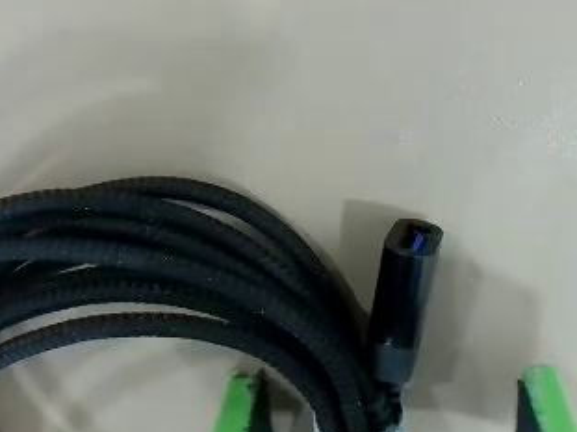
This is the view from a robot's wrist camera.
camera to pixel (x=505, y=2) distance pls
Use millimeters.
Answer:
123
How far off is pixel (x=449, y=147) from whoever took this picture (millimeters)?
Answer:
133
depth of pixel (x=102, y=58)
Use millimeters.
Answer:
131
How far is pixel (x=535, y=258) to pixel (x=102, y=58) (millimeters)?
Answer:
101
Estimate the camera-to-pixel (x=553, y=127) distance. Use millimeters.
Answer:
130
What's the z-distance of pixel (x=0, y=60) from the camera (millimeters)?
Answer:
132
